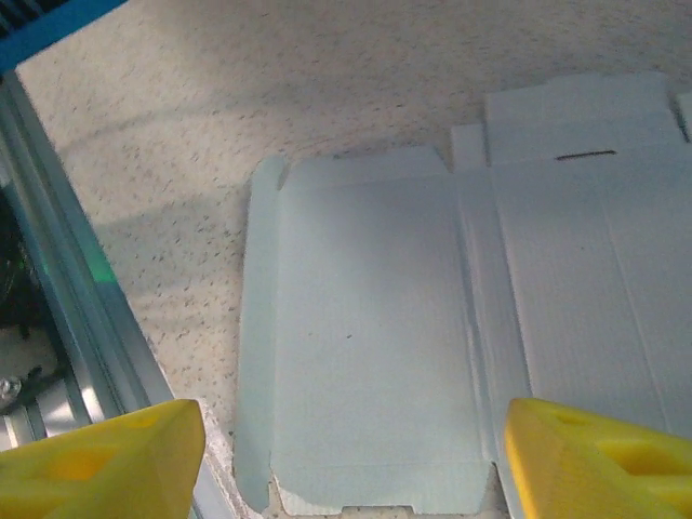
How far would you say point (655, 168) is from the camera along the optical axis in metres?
0.28

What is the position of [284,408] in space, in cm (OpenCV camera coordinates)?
(-3.9, 8.9, 26.2)

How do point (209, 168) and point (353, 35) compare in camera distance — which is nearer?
point (209, 168)

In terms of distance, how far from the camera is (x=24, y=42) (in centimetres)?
46.3

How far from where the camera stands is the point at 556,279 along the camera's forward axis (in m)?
0.27

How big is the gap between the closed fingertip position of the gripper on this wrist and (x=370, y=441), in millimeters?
169

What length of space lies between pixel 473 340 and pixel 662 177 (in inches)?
6.77

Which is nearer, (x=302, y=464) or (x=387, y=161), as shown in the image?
(x=302, y=464)

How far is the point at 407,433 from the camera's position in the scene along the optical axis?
0.25 meters

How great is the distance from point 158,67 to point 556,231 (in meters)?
0.38

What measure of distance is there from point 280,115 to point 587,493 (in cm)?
34.2

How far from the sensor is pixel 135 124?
0.37 metres

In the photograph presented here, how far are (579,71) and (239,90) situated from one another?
27.8 cm

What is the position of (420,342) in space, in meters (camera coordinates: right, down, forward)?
(0.045, 0.049, 0.265)

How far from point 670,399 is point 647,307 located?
53 mm

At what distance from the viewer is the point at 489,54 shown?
1.129ft

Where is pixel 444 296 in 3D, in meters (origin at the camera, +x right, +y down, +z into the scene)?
(0.063, 0.021, 0.273)

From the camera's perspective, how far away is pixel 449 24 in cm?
36.3

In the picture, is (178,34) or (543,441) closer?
(543,441)

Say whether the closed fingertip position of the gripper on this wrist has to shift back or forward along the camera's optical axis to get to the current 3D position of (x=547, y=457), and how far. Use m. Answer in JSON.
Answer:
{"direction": "back", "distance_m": 0.018}

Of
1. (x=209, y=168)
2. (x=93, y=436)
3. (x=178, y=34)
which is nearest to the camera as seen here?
(x=93, y=436)

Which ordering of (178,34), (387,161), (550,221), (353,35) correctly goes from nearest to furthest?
1. (550,221)
2. (387,161)
3. (353,35)
4. (178,34)

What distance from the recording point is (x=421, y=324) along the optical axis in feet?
0.88

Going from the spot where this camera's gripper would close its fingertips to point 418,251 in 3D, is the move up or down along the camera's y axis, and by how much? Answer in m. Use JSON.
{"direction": "up", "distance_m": 0.043}

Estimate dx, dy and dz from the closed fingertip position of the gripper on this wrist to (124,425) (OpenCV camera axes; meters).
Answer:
(-0.043, -0.005, -0.015)

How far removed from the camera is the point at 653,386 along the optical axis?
236 millimetres

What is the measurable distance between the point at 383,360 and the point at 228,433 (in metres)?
0.11
